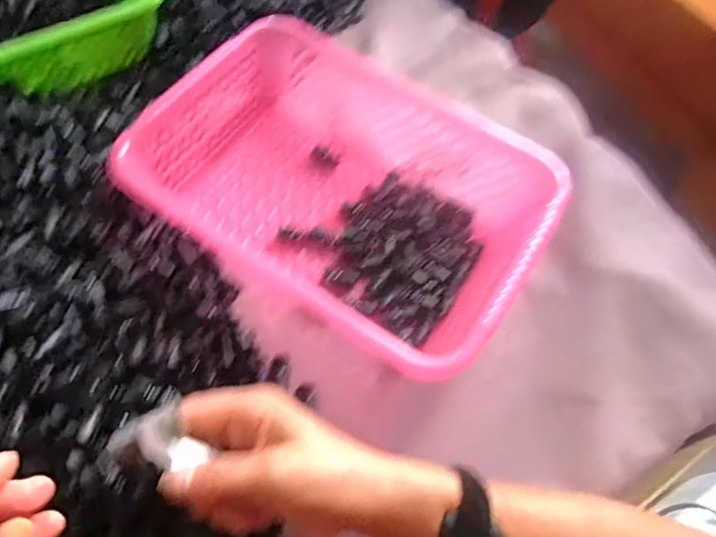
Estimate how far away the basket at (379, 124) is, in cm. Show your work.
Edges: (164, 92), (513, 302)
Real span ≈ 33.6 cm
Span in pixels = √((513 − 164)² + (302 − 92)²) = 407 px
Focal length ≈ 530 px
Distance = focal length × real span / span in pixels = 530 × 33.6 / 407 = 43.8 cm
